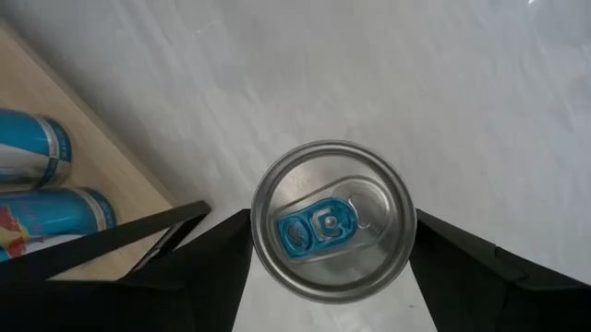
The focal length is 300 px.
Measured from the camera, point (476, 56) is 8.4 inches away.
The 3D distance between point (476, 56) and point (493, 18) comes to 1.1 inches.
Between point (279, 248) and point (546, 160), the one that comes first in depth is point (279, 248).
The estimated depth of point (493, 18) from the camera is 8.3 inches.
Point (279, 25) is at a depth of 9.0 inches.
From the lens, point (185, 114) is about 9.4 inches away.
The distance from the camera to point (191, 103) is 9.4 inches.
